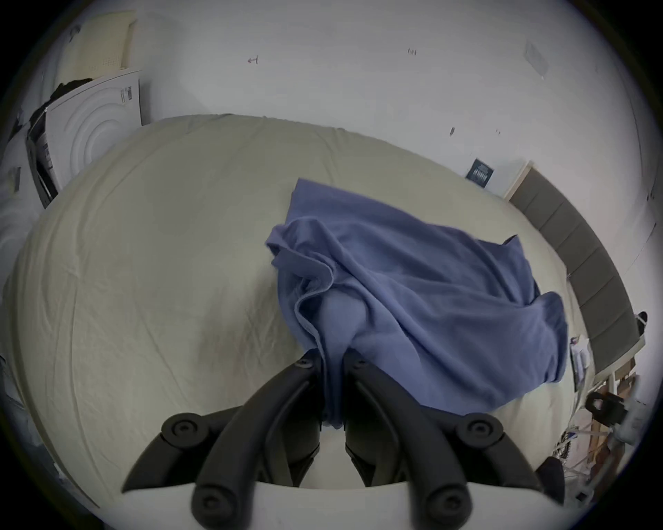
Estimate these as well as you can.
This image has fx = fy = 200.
<question>Guess how far point <333, 156> is from the lens.</question>
<answer>around 42.1cm</answer>
<question>Guess how far point <281, 316> is from the lens.</question>
<answer>around 16.8cm</answer>
<question>Guess how far point <212, 395> is from the lens.</question>
<answer>around 11.2cm</answer>
<question>Guess how far point <253, 280> is from the lens.</question>
<answer>around 18.2cm</answer>
